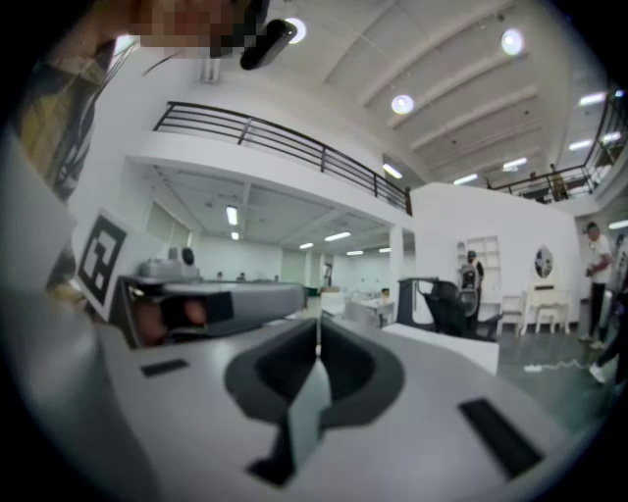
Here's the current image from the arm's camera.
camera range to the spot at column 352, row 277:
317.9 inches
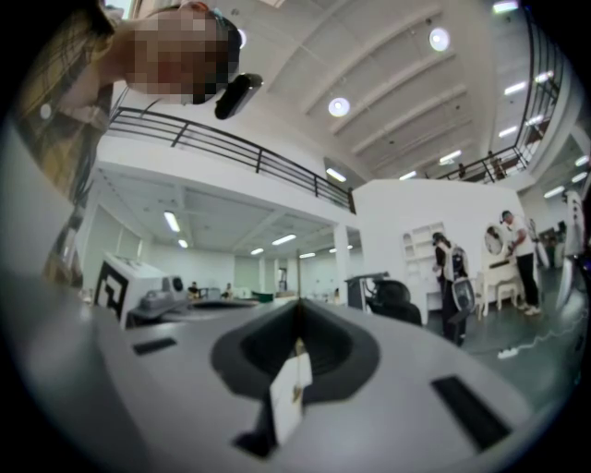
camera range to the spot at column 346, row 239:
126.9 inches
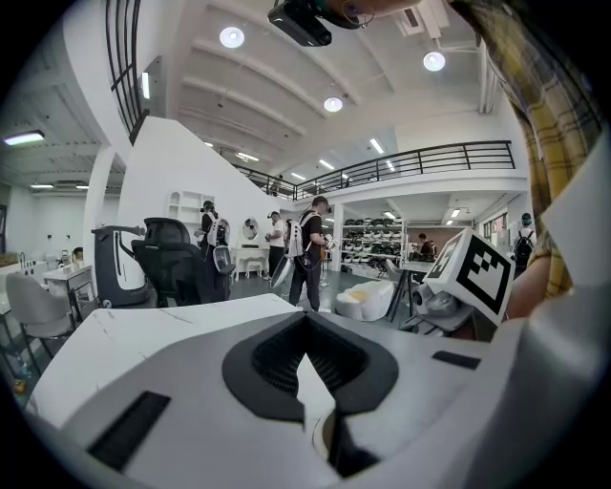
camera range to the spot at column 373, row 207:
193.2 inches
